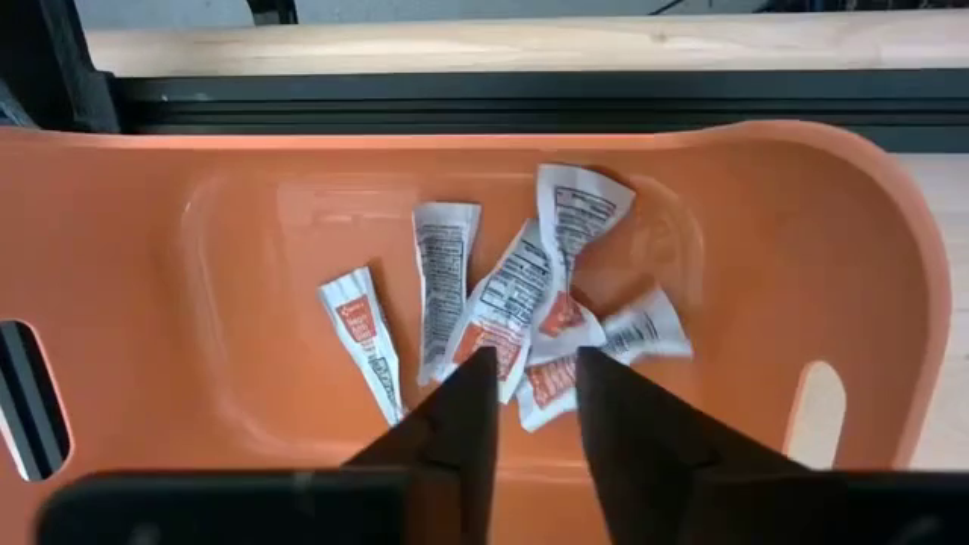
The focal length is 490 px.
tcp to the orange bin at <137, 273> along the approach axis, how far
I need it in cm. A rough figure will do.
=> roughly 5 cm
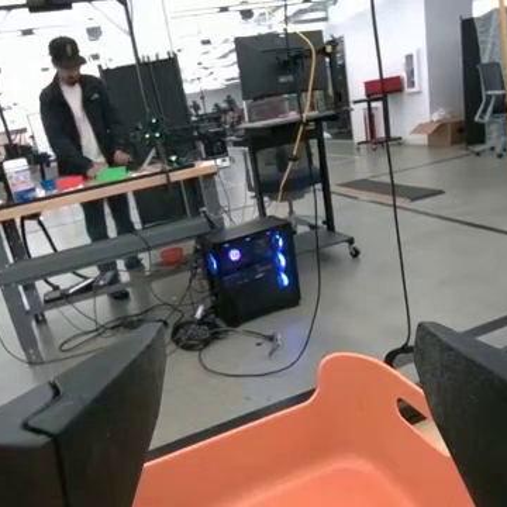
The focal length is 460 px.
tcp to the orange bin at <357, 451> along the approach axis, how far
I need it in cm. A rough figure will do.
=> roughly 15 cm
